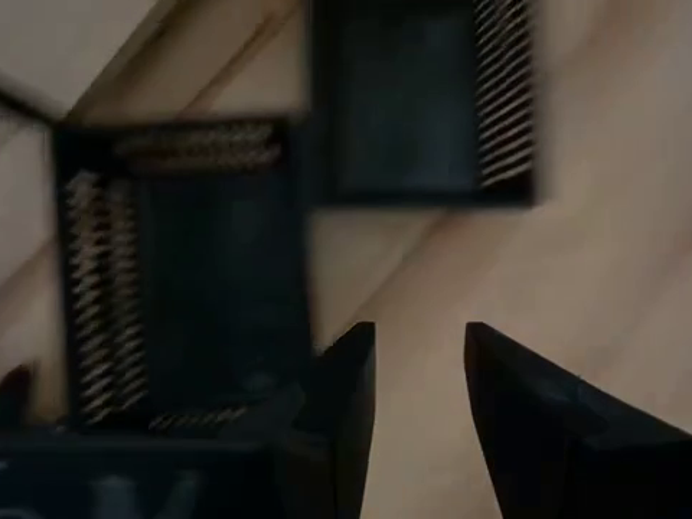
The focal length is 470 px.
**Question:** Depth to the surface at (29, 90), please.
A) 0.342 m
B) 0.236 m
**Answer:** B)

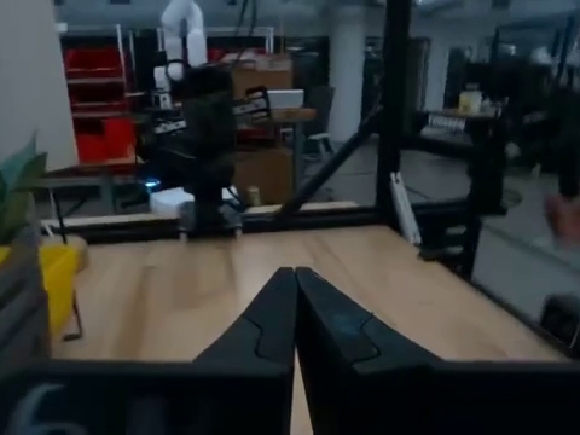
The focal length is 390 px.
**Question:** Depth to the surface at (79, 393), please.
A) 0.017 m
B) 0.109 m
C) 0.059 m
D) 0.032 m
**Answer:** D)

